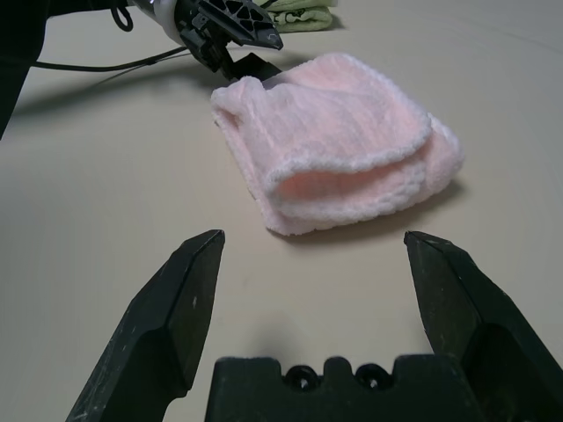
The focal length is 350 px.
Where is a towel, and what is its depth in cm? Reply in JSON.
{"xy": [339, 145], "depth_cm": 19.7}
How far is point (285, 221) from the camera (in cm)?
19.4
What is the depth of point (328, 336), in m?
0.159
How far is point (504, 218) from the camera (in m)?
0.209
